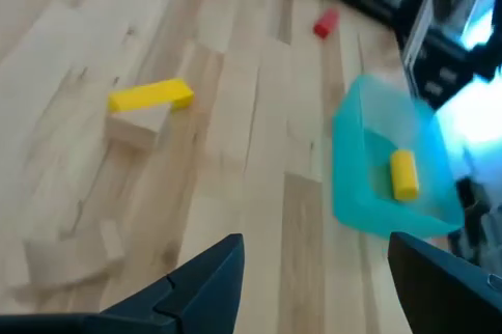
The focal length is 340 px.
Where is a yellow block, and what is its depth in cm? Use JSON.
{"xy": [168, 91], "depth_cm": 32.0}
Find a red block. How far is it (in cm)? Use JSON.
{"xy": [325, 26], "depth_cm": 53.6}
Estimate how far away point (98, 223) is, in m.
0.249
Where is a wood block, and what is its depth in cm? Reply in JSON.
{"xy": [133, 128], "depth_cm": 27.4}
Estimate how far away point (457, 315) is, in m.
0.070
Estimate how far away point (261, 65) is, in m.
0.433
